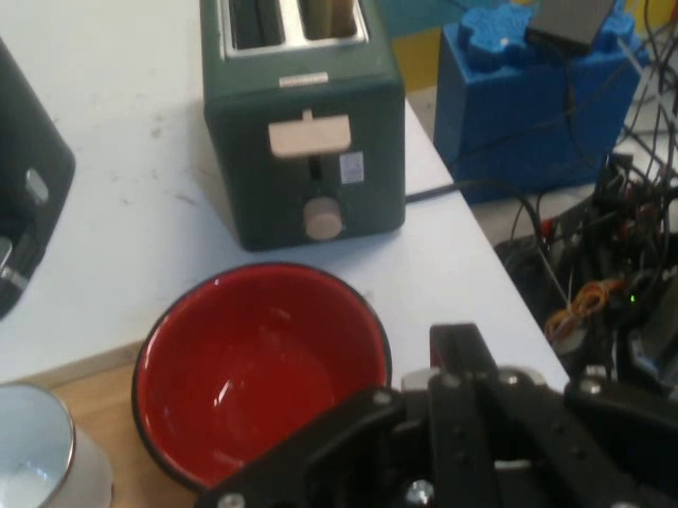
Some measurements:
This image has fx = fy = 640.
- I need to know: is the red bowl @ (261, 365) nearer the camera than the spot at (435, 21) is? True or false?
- true
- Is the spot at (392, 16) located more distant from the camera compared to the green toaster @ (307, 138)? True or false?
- true
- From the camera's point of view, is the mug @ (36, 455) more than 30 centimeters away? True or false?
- true
